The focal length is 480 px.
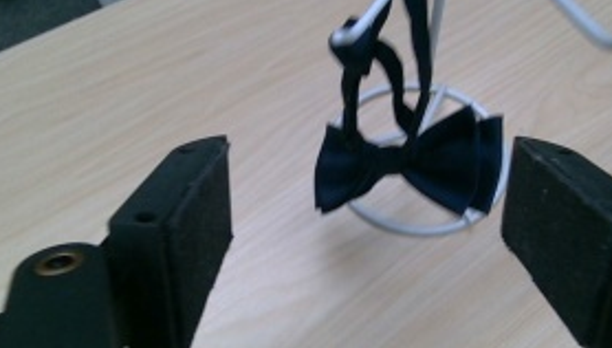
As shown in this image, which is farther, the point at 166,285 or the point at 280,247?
the point at 280,247

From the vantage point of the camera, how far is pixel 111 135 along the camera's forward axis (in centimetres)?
39.7

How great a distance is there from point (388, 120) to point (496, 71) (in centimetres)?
10.8

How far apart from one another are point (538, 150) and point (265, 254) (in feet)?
0.845

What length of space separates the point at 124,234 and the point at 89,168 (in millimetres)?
339

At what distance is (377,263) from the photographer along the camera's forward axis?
0.322 m

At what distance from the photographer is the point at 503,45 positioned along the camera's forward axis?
415 mm

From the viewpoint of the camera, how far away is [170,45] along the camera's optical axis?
0.446 m

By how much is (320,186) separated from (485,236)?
0.435ft

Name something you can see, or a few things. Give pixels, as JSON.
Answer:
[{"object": "dark navy bow tie", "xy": [410, 164]}]

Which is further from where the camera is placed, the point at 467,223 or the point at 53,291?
the point at 467,223

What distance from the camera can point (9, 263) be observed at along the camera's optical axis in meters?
0.345

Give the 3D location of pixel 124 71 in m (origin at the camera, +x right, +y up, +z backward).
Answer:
(-0.160, 0.091, -0.433)

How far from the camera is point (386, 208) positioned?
0.342 m

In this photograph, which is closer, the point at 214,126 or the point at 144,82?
the point at 214,126

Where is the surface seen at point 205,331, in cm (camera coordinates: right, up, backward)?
(-6.3, -10.0, -30.9)

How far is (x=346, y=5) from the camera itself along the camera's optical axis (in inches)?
17.96

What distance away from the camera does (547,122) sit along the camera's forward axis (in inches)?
14.53
